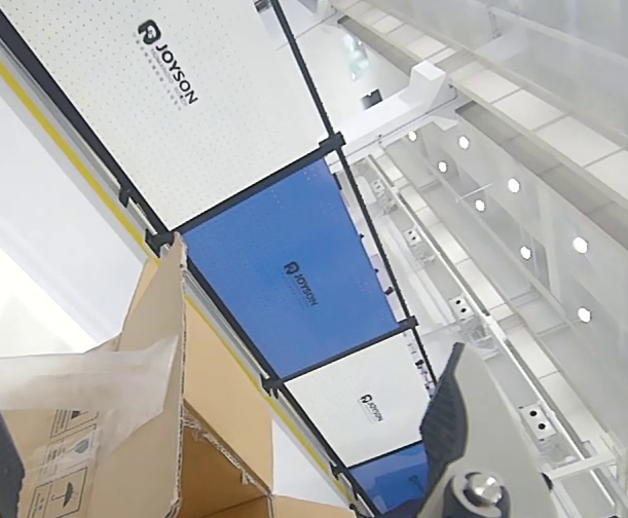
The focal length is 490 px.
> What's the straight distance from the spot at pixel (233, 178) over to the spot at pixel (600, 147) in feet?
roughly 16.2 ft
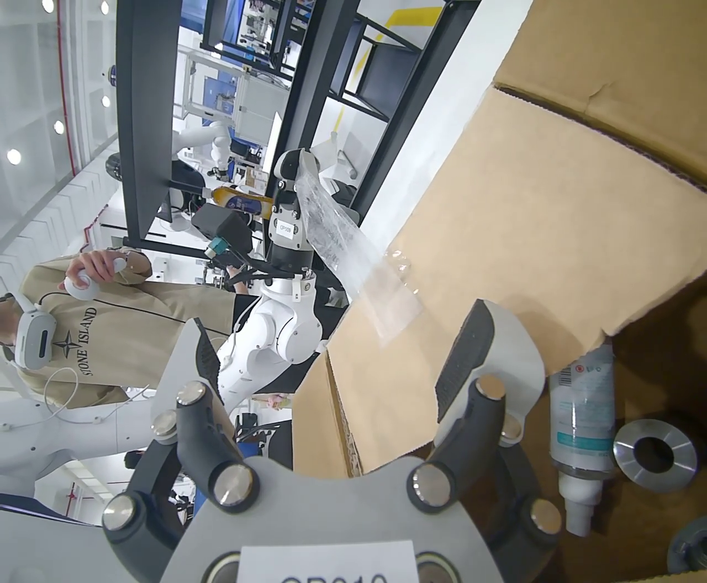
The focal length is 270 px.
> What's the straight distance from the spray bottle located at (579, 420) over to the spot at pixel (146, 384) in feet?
roughly 2.8 ft
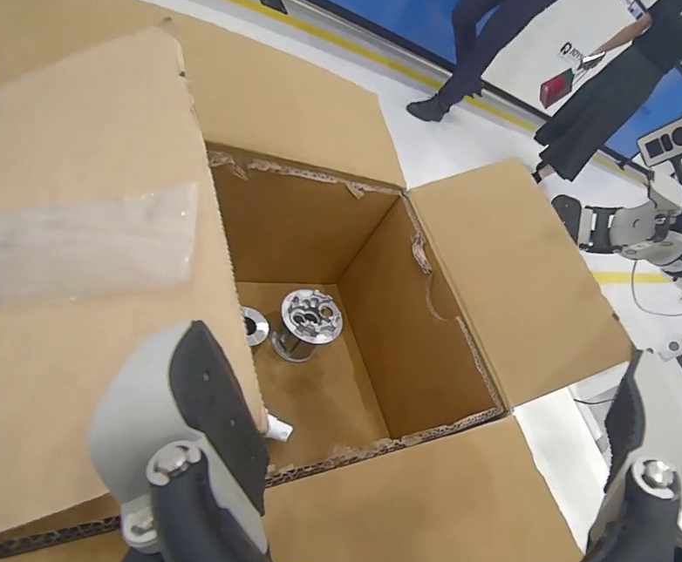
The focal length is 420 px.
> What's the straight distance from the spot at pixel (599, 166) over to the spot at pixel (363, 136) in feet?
roughly 14.2 ft
